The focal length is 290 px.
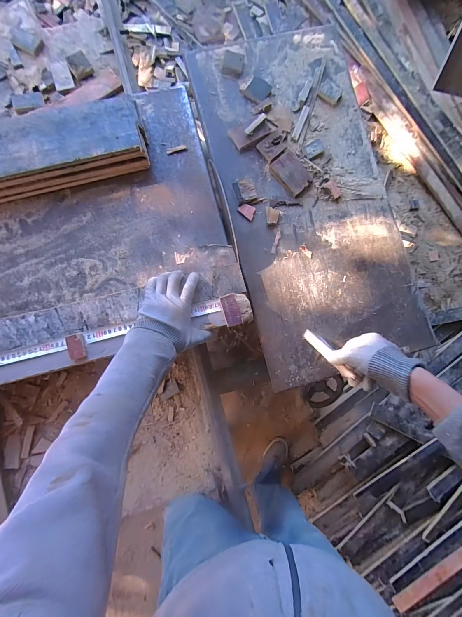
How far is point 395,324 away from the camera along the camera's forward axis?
2.182 feet

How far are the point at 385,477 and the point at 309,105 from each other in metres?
1.453

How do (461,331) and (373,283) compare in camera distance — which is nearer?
(373,283)

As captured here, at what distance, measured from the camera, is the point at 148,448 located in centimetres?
67.3

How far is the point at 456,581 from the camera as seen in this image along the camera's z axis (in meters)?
1.275

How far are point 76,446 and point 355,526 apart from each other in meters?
1.485

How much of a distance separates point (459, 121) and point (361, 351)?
170.2 cm

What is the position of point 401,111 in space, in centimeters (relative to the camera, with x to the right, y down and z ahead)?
(83.8, -96.8, 141.2)

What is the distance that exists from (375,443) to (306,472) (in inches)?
13.25

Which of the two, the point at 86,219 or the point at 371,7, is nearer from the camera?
the point at 86,219

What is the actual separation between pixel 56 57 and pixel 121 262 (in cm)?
58.2

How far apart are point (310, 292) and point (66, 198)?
58.1 cm

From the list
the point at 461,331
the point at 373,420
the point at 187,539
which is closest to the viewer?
the point at 187,539

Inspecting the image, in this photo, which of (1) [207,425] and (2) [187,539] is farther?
(1) [207,425]

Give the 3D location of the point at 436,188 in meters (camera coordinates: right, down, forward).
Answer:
(1.067, -0.624, 1.494)

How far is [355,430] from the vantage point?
4.239 feet

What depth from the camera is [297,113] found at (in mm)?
683

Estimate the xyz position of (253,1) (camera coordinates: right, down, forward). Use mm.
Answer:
(108, -1471, 1378)

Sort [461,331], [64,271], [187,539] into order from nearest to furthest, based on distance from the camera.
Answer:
1. [187,539]
2. [64,271]
3. [461,331]

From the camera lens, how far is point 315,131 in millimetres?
685

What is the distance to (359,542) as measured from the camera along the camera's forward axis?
1.264m

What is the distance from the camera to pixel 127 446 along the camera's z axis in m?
0.354

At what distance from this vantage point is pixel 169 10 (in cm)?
122.2
